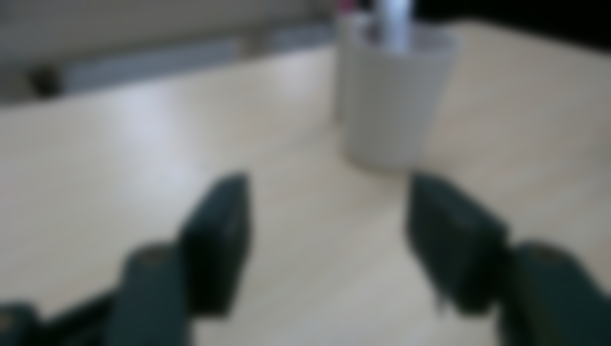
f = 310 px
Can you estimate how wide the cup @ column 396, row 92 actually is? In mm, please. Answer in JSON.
{"answer_mm": 69}
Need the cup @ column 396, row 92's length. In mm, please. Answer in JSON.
{"answer_mm": 116}
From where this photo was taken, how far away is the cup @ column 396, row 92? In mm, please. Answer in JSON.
{"answer_mm": 205}
